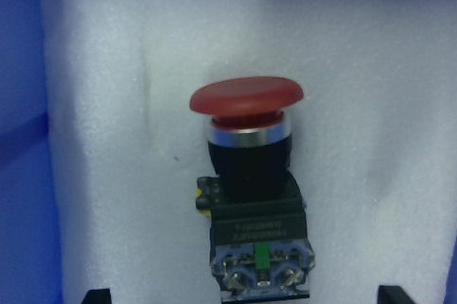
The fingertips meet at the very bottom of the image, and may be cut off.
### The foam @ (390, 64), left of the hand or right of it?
My answer: right.

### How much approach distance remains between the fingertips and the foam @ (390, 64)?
It's 16 millimeters.

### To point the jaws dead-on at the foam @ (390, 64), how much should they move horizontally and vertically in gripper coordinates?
Move the gripper 57 millimeters right and 85 millimeters up.

